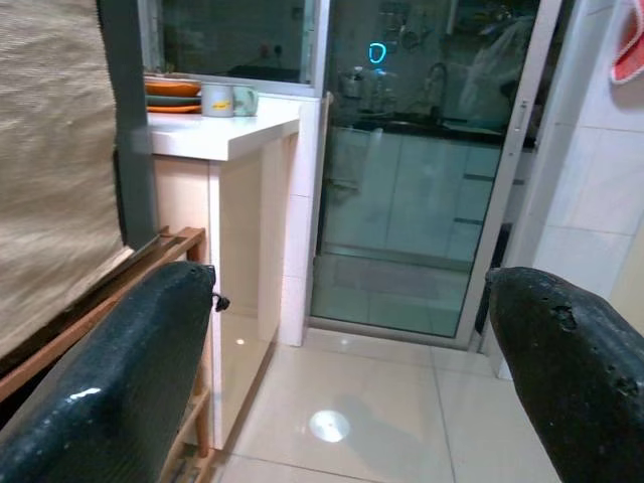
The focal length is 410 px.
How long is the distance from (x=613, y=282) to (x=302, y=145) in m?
0.950

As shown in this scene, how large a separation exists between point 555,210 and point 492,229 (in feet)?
0.722

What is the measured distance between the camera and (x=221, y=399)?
0.863 m

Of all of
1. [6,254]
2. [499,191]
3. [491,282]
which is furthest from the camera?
[499,191]

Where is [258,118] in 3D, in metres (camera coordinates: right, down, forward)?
(-0.159, -0.297, 1.014)

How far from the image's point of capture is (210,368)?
82.4cm

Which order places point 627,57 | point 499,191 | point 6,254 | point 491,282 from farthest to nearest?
point 499,191 → point 627,57 → point 6,254 → point 491,282

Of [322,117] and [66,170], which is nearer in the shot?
[66,170]

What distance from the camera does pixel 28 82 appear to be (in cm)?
35.1

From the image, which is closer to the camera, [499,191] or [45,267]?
[45,267]

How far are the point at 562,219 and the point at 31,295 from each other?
1180mm

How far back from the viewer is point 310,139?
1.122m

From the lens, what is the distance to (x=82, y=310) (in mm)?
457

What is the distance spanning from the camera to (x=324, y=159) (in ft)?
4.343

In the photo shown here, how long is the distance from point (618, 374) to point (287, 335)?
1294mm

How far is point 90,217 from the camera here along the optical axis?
0.448 meters

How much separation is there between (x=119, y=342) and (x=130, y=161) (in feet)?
1.686

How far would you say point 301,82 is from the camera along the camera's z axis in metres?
1.221

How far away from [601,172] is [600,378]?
1212 mm

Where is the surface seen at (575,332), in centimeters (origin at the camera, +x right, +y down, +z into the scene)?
(4.4, 1.7, 7.0)

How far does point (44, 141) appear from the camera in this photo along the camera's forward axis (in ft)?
1.225

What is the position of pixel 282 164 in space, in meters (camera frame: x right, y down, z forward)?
(-0.102, -0.188, 1.055)
